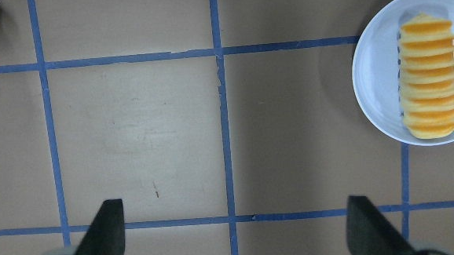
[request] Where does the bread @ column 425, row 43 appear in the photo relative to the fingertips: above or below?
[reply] above
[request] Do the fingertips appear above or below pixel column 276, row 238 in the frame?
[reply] above
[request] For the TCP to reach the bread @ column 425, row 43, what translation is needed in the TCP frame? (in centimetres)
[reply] right 24.9 cm; up 6.3 cm; forward 28.5 cm
